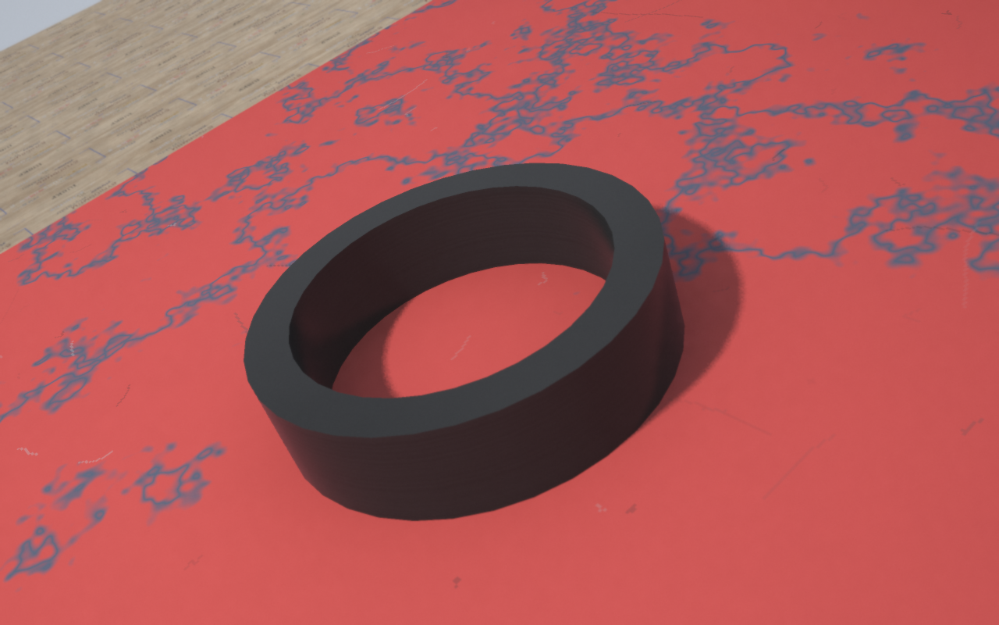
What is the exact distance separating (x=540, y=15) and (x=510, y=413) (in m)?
0.259

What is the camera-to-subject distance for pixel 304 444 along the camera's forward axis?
0.204 metres

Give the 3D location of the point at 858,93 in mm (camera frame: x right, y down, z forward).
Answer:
(101, -62, 286)

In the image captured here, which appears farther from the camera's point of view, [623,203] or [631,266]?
[623,203]

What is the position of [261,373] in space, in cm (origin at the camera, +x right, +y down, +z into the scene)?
(-5.2, 1.3, 21.8)

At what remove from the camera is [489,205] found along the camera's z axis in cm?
25.7

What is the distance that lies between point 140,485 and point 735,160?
175mm

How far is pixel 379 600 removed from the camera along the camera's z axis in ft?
0.626

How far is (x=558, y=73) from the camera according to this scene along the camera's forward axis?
357mm

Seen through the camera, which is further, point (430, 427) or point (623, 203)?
point (623, 203)

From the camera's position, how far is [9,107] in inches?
134.39

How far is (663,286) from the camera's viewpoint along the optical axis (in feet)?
0.685

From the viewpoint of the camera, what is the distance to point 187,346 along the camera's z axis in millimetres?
284

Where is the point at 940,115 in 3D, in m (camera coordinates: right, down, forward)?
(0.116, -0.052, 0.265)

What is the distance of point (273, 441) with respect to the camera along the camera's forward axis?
9.39 inches

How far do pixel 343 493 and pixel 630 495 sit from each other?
5.9 centimetres

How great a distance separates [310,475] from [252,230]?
0.444ft

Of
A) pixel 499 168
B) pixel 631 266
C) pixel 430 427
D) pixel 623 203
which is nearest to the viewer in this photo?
pixel 430 427

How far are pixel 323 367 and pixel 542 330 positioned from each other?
0.054 m

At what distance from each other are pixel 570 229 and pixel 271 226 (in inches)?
4.73

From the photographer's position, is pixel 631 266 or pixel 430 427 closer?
pixel 430 427

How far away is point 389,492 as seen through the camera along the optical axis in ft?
0.658

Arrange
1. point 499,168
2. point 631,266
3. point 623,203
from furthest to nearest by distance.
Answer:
point 499,168, point 623,203, point 631,266
